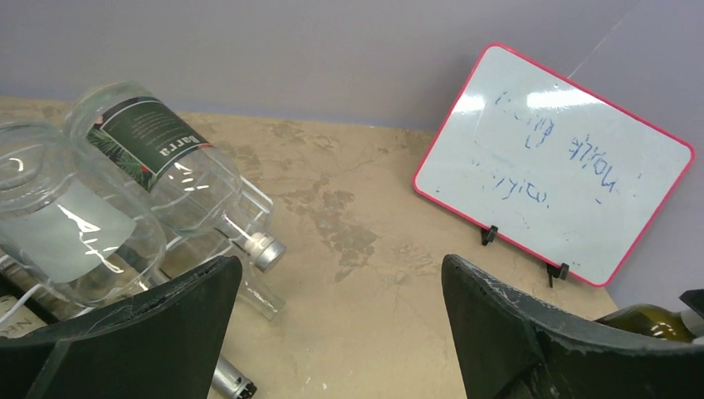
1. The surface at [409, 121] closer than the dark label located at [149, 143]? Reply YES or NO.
NO.
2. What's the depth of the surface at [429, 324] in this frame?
54 cm.
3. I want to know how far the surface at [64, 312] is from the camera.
34 cm.
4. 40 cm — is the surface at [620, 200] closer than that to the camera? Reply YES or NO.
NO.
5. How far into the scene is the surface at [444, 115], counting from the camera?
82 cm.
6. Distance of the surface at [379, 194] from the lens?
66 cm.
